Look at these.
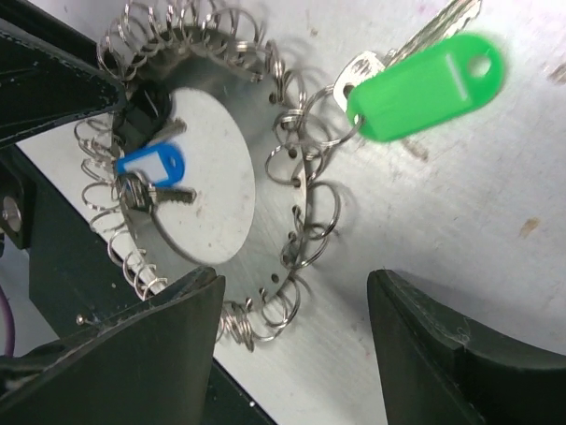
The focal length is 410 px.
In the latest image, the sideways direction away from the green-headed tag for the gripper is left.
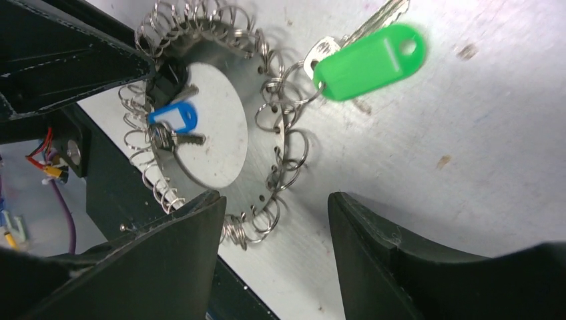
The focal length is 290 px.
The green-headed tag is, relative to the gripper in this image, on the right.
